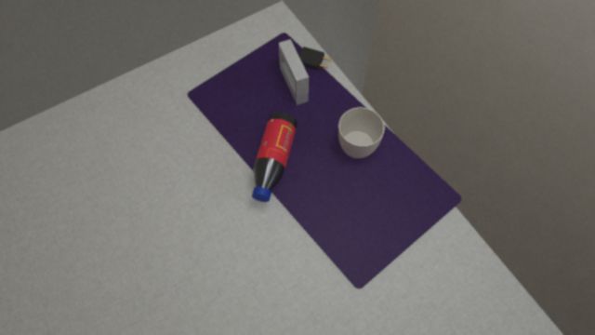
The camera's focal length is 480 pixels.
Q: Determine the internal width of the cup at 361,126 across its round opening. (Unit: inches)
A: 2.9
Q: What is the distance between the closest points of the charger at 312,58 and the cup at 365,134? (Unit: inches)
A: 5.4
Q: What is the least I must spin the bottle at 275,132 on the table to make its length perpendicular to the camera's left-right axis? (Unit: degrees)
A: 14
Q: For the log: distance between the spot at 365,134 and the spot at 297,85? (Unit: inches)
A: 5.9
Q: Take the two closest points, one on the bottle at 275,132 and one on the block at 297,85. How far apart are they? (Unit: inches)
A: 2.1
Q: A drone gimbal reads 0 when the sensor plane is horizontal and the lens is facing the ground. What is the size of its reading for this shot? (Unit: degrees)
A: 27
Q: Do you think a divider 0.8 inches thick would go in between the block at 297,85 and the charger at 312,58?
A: No
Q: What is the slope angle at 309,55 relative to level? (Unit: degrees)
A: 0
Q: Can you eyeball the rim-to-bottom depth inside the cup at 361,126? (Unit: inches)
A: 2.3
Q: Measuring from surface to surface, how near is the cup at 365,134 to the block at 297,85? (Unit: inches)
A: 3.5
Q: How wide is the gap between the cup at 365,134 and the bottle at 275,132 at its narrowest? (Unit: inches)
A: 3.0
